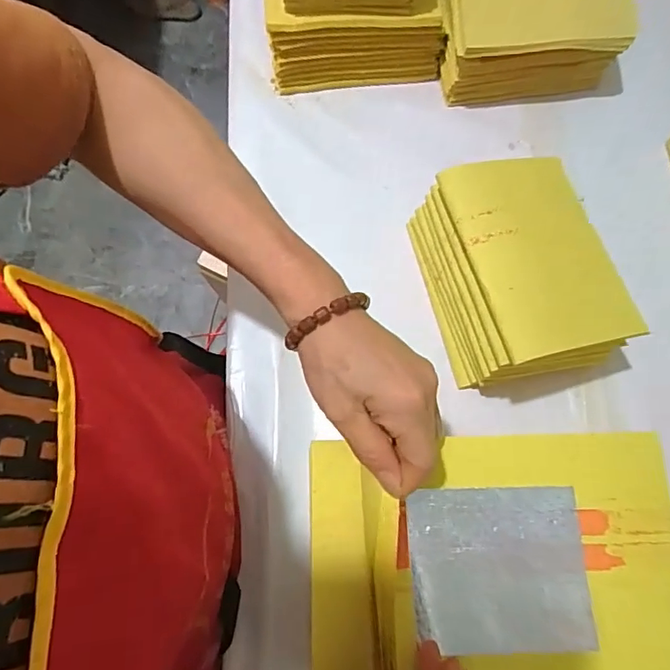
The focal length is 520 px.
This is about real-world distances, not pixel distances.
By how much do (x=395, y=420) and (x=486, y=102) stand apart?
0.409m

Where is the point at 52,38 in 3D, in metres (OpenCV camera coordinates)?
(-0.137, -0.144, 0.251)

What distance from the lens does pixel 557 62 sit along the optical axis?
49.1 centimetres

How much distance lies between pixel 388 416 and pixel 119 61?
24.6cm

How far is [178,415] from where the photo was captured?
0.291 meters

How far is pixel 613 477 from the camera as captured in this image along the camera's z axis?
1.068 feet

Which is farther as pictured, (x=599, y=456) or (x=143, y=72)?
(x=599, y=456)

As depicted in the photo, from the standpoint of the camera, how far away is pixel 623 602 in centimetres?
30.5

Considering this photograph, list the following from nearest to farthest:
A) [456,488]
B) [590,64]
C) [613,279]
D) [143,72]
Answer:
[143,72] < [456,488] < [613,279] < [590,64]

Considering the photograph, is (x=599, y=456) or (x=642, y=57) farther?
(x=642, y=57)

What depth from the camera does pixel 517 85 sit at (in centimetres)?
51.9

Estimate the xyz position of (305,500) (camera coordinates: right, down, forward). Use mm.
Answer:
(-24, 136, 426)

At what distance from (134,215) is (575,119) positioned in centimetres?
116.6

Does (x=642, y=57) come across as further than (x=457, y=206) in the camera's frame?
Yes

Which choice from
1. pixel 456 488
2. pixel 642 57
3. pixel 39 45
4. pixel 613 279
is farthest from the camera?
pixel 642 57

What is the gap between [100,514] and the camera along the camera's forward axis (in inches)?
7.52

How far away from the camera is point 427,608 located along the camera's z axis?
0.999 ft

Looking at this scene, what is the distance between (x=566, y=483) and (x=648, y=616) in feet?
0.274

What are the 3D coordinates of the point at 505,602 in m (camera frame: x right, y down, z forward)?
(0.101, 0.159, 0.308)

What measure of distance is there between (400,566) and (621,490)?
14.6 centimetres

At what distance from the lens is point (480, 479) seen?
32.7 centimetres

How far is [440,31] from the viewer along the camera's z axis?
19.31 inches

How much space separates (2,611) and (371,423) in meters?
0.171
